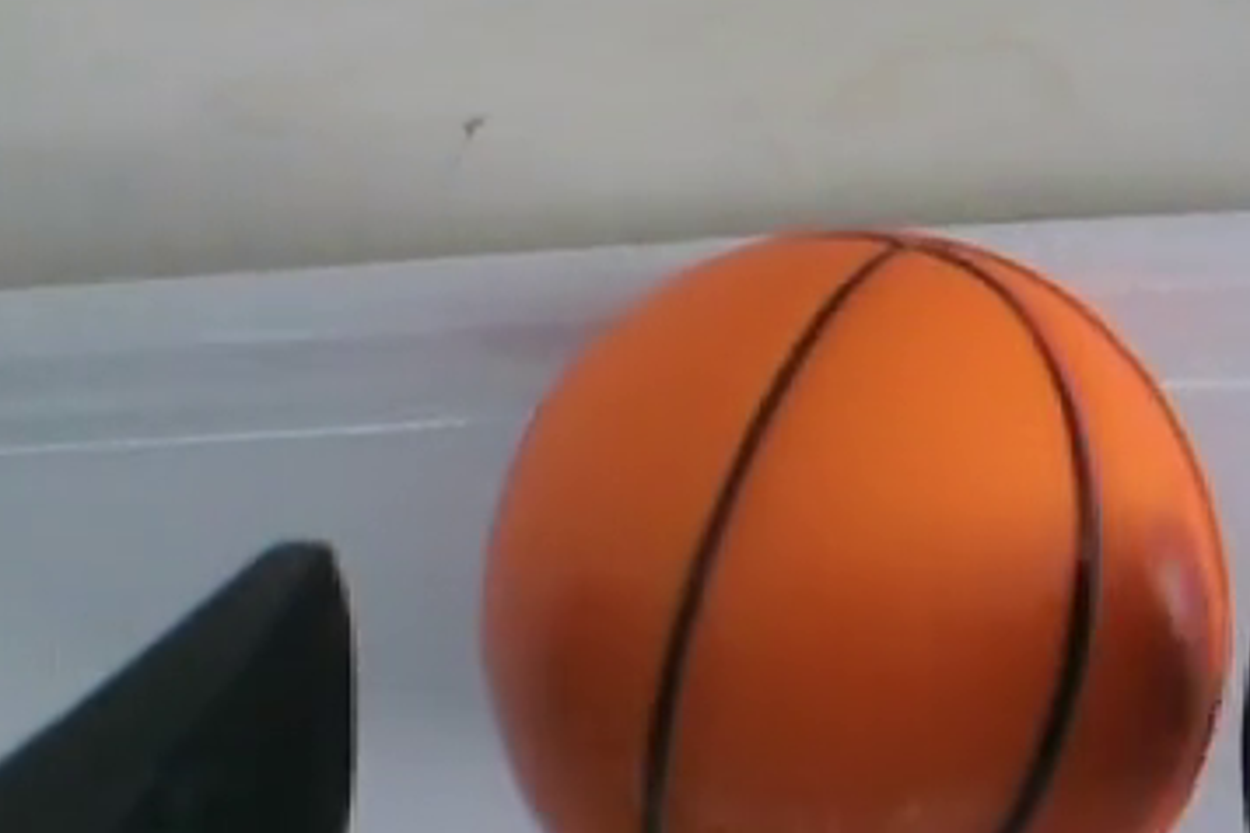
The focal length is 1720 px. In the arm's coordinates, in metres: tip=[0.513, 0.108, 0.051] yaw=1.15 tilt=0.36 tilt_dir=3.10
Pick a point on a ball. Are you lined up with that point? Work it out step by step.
Ball: at (859, 614)
Going straight down, the gripper lands at: (802, 667)
Error right in the picture ≈ 0.005 m
Error up in the picture ≈ 0.007 m
Picture right, in the arm's axes = (cos(yaw), sin(yaw)) = (cos(1.15), sin(1.15)) = (0.408, 0.913)
Picture up, in the arm's axes = (-sin(yaw), cos(yaw)) = (-0.913, 0.408)
Move = error right * picture right + error up * picture up = 0.005 * (0.408, 0.913) + 0.007 * (-0.913, 0.408) = (-0.004, 0.007) m
New position = tip + move = (0.513, 0.108) + (-0.004, 0.007) = (0.509, 0.115) m
Distance to move = sqrt((-0.004)^2 + 0.007^2) = 0.008 m
Lined up (within 0.02 m)? 0.008 < 0.02, so yes
